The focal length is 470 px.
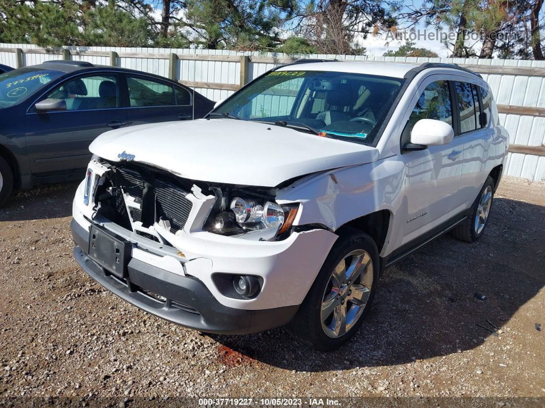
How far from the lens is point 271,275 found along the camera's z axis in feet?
8.08

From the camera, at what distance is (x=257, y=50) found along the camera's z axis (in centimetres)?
1252

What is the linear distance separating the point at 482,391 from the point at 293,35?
38.9 ft

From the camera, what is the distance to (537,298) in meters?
4.32

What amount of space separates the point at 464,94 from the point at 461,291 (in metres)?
1.91

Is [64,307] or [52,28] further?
[52,28]

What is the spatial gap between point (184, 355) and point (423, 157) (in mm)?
2268

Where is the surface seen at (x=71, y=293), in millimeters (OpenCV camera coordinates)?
(-1573, 703, 3654)

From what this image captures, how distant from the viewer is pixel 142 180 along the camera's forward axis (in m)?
2.96

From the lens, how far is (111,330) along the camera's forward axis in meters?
3.22

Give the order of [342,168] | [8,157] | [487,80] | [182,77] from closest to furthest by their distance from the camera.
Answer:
[342,168]
[8,157]
[487,80]
[182,77]

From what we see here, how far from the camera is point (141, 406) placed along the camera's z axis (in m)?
2.54

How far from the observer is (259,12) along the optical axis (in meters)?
13.5

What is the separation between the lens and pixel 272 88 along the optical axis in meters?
4.37

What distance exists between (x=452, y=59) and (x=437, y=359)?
7910 millimetres

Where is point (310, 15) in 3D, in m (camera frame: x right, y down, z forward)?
(1.08, -5.36, 13.23)

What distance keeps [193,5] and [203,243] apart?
1319 centimetres

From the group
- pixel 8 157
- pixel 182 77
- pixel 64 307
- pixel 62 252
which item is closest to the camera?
pixel 64 307

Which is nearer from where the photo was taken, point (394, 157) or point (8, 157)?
point (394, 157)

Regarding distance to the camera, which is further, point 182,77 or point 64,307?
point 182,77

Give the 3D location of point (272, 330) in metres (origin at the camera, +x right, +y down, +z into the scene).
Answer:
(0.00, 0.92, 3.40)

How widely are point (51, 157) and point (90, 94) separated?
1.04 metres

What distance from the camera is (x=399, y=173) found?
3314 mm
